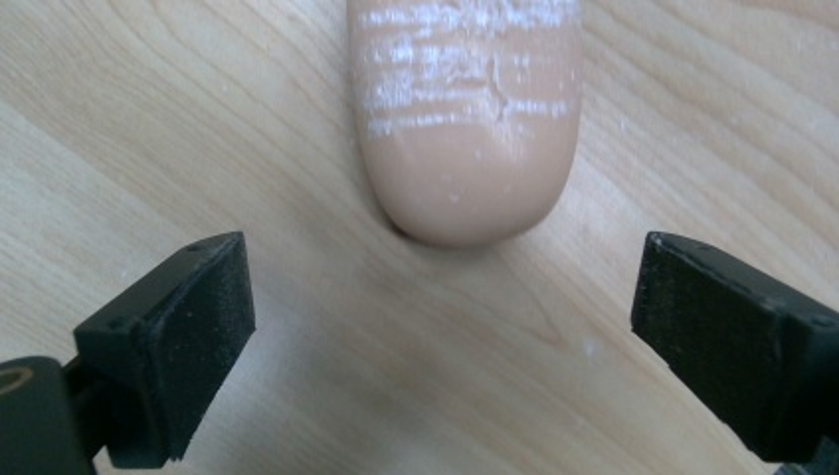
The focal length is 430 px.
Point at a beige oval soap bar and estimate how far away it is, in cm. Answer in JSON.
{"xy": [467, 64], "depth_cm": 9.5}
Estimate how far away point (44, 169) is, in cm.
11.5
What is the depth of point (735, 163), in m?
0.13
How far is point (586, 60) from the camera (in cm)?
12.5
